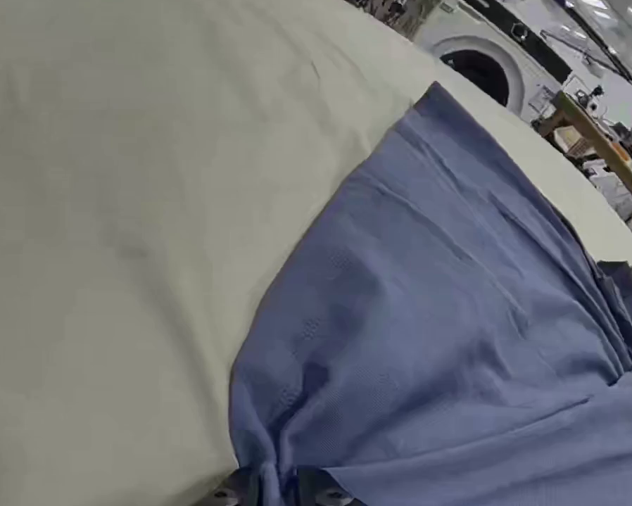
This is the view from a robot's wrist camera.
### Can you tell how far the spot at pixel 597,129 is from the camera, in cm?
About 145.9 centimeters.

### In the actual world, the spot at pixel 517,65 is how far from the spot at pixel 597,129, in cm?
Approximately 50.7 centimeters.

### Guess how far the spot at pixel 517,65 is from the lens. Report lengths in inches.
Its depth is about 52.2 inches.

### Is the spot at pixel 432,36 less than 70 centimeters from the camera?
No.

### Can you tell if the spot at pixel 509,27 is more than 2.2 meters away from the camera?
No.

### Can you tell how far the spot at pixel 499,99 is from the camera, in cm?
Estimated at 145.3 centimeters.

